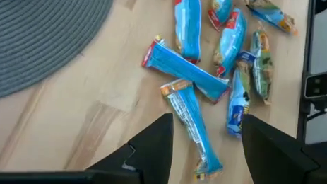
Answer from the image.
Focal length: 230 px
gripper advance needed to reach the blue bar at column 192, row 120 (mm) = 150
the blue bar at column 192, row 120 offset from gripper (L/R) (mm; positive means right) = -4
